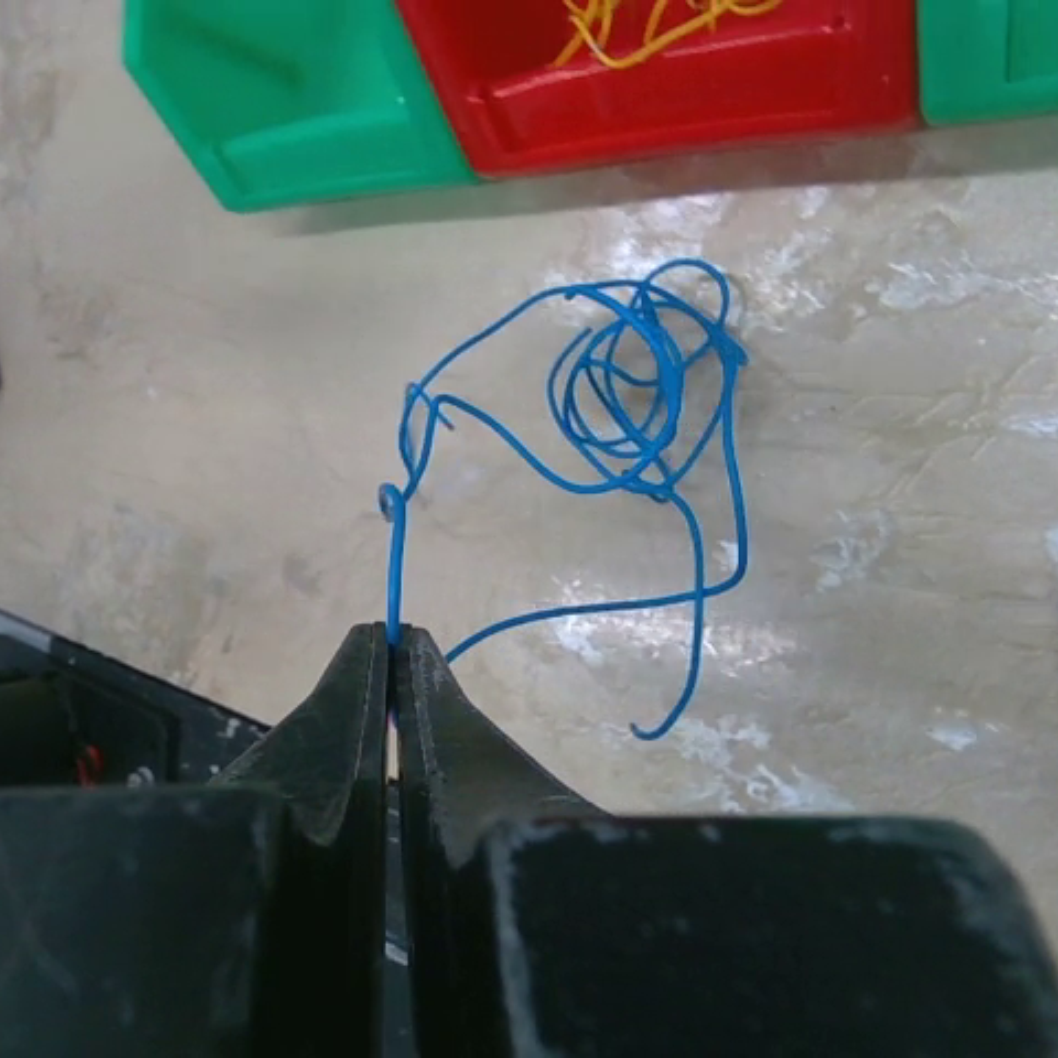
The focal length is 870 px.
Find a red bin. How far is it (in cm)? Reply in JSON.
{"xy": [814, 67], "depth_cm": 19.1}
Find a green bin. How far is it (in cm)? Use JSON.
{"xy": [294, 100], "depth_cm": 34.1}
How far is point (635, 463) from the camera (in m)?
0.265
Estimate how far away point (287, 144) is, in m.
0.295
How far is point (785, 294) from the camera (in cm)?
23.5
